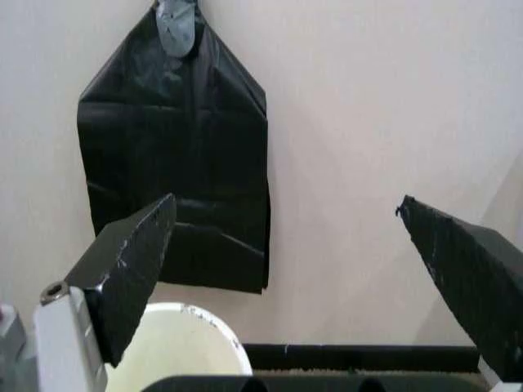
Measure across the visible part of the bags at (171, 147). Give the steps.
Real size ≈ 30.0 cm
Opposite edges: (81, 150), (266, 145)
Size in pixels = √((266 − 81)² + (150 − 145)²) = 185 px
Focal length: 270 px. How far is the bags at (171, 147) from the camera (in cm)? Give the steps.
Depth = focal length × real size ÷ size in pixels = 270 × 30.0 ÷ 185 = 43.8 cm
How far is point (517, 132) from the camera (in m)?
0.460
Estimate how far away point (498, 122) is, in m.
0.458
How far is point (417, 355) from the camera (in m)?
0.596
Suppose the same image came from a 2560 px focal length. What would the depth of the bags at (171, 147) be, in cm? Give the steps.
Depth = focal length × real size ÷ size in pixels = 2560 × 30.0 ÷ 185 = 415.1 cm
